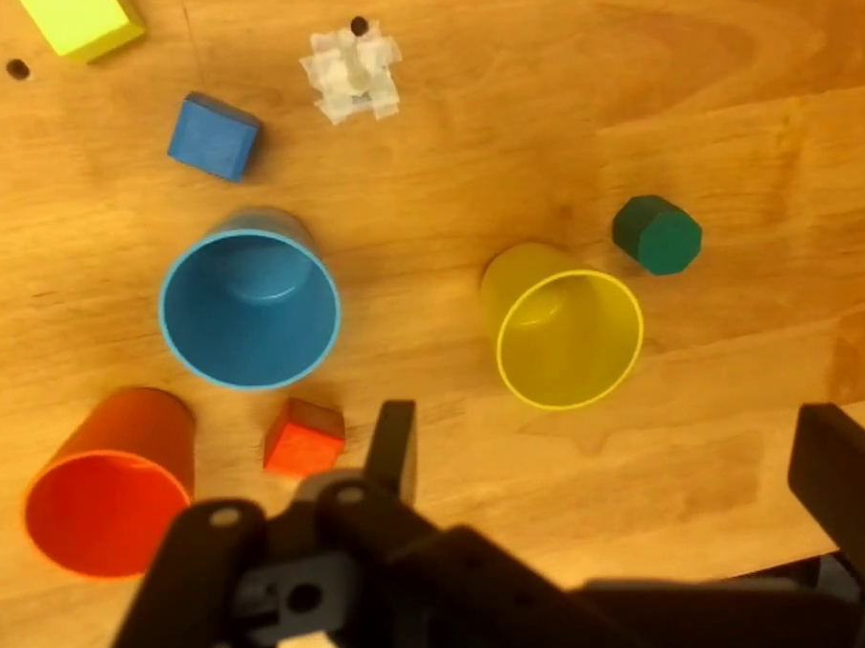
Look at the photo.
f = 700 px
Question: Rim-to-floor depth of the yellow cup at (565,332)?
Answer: 8cm

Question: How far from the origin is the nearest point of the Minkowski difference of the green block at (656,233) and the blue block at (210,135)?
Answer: 21cm

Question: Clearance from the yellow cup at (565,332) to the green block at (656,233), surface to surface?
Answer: 2cm

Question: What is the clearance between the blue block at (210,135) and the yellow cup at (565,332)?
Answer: 14cm

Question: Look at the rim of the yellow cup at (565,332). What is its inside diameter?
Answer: 7cm

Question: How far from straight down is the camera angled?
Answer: 25 degrees

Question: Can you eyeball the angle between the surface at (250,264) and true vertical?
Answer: 87 degrees

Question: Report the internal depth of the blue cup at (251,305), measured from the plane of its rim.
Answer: 8cm

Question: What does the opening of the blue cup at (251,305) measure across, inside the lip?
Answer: 7cm

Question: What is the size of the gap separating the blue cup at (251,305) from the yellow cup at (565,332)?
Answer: 8cm

